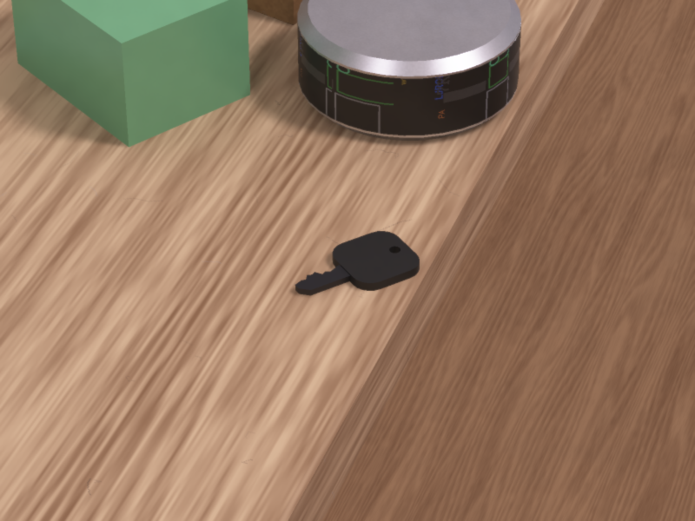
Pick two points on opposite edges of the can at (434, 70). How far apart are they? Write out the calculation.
Actual span ≈ 8.3 cm
Opposite edges: (298, 70), (518, 70)
Span in pixels = 518 - 298 = 220 px
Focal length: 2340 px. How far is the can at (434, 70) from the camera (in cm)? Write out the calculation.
Depth = focal length * actual span / span in pixels = 2340 * 8.3 / 220 = 88.3 cm
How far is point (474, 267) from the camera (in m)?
2.297
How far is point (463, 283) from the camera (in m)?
2.276
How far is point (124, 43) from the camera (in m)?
0.848
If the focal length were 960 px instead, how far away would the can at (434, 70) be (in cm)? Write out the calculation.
Depth = focal length * actual span / span in pixels = 960 * 8.3 / 220 = 36.2 cm
